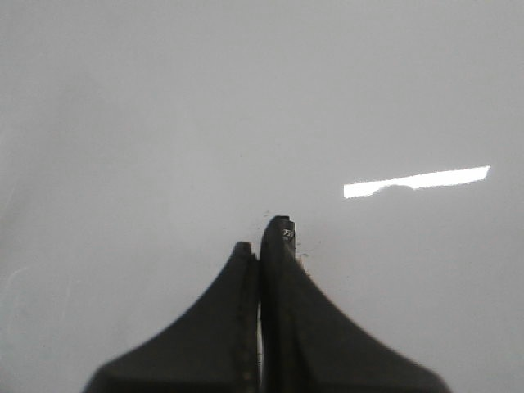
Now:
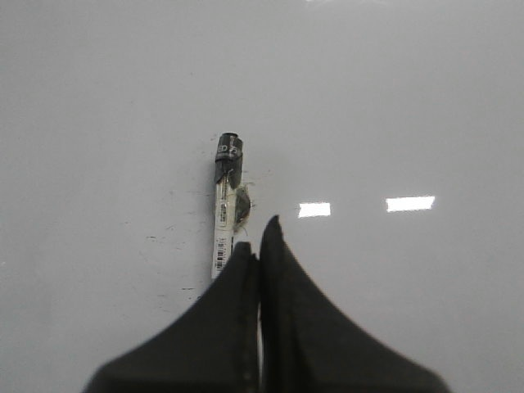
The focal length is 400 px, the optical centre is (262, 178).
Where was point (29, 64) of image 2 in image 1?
[99, 159]
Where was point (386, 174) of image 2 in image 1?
[432, 240]
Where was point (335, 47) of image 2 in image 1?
[373, 119]
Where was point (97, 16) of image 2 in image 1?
[152, 110]
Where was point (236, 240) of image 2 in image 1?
hidden
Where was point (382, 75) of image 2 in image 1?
[422, 142]
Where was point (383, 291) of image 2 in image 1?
[437, 352]
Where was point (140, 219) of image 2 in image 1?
hidden
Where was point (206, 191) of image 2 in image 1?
hidden
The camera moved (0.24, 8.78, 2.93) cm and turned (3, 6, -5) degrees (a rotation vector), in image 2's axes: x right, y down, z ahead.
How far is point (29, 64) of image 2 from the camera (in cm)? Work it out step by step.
In image 1: (99, 159)
Lens distortion: small
Corrected for the turn = (99, 159) rotated by (-3, -6, 5) degrees = (50, 163)
Shift in y = 163 - 64 = 99 px
Pixels from centre = 163 - 178 = -15 px
Depth = (focal length × move down - pixels from centre × move ahead) / shift = (400 × 8.78 - (-15) × 2.93) / 99 = (3512 - (-43.95)) / 99 = 3555.95 / 99 = 35.9 cm
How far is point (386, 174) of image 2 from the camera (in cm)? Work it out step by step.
In image 1: (432, 240)
Lens distortion: small
Corrected for the turn = (432, 240) rotated by (-3, -6, 5) degrees = (379, 271)
Shift in y = 271 - 174 = 97 px
Pixels from centre = 271 - 178 = 93 px
Depth = (focal length × move down - pixels from centre × move ahead) / shift = (400 × 8.78 - 93 × 2.93) / 97 = (3512 - 272.49) / 97 = 3239.51 / 97 = 33.4 cm
